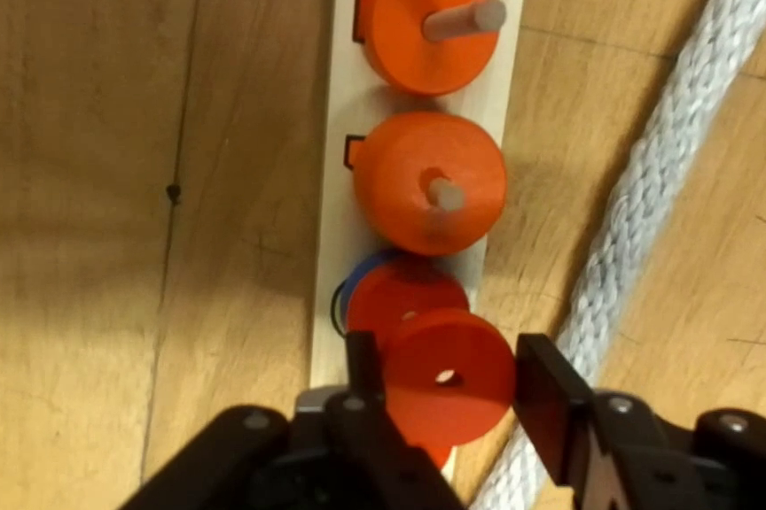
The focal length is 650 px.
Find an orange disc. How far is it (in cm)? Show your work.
Location: (425, 149)
Edges: (354, 184), (505, 184)
Size in pixels = 505 - 354 = 151 px
Real size ~ 4.1 cm
Depth = focal length * real size / size in pixels = 650 * 4.1 / 151 = 17.6 cm
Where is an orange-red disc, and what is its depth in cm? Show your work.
Location: (445, 354)
Edges: (444, 309), (455, 446)
Size in pixels = sqrt((455 - 444)**2 + (446 - 309)**2) = 137 px
Real size ~ 3.6 cm
Depth = focal length * real size / size in pixels = 650 * 3.6 / 137 = 17.1 cm
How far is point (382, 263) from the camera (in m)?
0.20
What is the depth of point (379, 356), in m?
0.15
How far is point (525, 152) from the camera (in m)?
0.21
